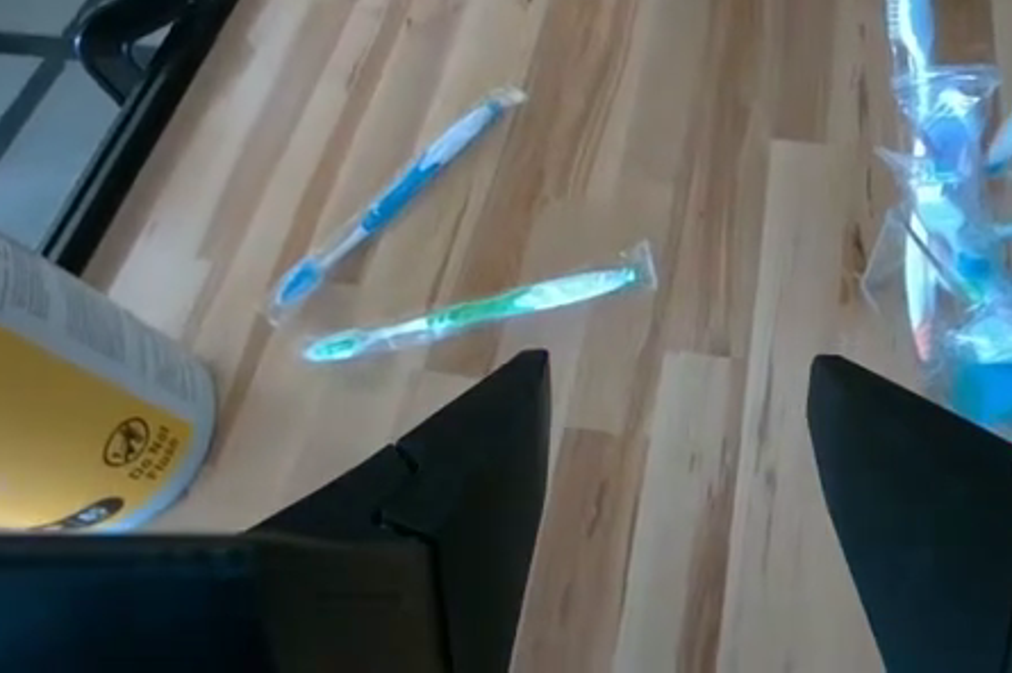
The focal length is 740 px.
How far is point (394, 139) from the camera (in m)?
0.476
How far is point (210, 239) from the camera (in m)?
0.454
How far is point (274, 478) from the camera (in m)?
0.379
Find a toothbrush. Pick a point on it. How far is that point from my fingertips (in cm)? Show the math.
Where the fingertips would meet: at (680, 397), depth ≈ 11.0 cm
Toothbrush: at (301, 278), depth ≈ 42.8 cm
Ahead = object depth - fingertip depth = 42.8 - 11.0 = 31.8 cm
Right of the fingertips ≈ -19.1 cm
Down from the fingertips ≈ -1.4 cm
Distance = √(ahead² + right² + down²) = √(31.8² + (-19.1)² + (-1.4)²) = 37.1 cm
